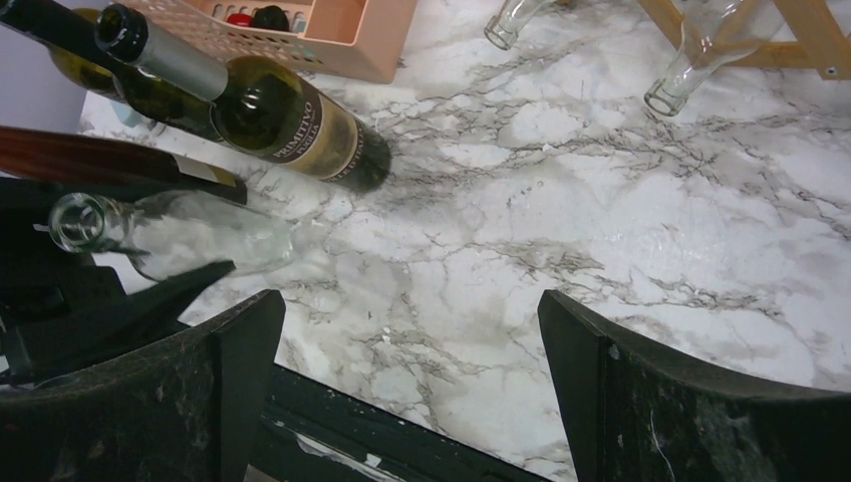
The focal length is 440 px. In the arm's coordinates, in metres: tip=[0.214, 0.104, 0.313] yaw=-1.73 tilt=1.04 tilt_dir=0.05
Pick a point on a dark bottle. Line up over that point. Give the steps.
Dark bottle: at (152, 99)
Where the gripper would land: (528, 300)
Offset right in the image: about -0.270 m
Offset up in the image: about 0.165 m
Image right, in the arm's axes = (cos(yaw), sin(yaw)) = (cos(-1.73), sin(-1.73)) = (-0.159, -0.987)
Image up, in the arm's axes = (-sin(yaw), cos(yaw)) = (0.987, -0.159)
Move = offset right * image right + offset up * image up = -0.270 * (-0.159, -0.987) + 0.165 * (0.987, -0.159) = (0.206, 0.240) m
New position = tip + move = (0.214, 0.104) + (0.206, 0.240) = (0.420, 0.344) m
Length of the move = sqrt(0.206^2 + 0.240^2) = 0.316 m
Lined up already (within 0.02 m)? 0.316 >= 0.02, so no
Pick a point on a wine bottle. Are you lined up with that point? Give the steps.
Wine bottle: at (279, 121)
Where the gripper would land: (528, 300)
Offset right in the image: about -0.150 m
Offset up in the image: about 0.132 m
Image right, in the arm's axes = (cos(yaw), sin(yaw)) = (cos(-1.73), sin(-1.73)) = (-0.159, -0.987)
Image up, in the arm's axes = (-sin(yaw), cos(yaw)) = (0.987, -0.159)
Move = offset right * image right + offset up * image up = -0.150 * (-0.159, -0.987) + 0.132 * (0.987, -0.159) = (0.154, 0.127) m
New position = tip + move = (0.214, 0.104) + (0.154, 0.127) = (0.368, 0.231) m
Length of the move = sqrt(0.154^2 + 0.127^2) = 0.200 m
Lined up (within 0.02 m)? 0.200 >= 0.02, so no
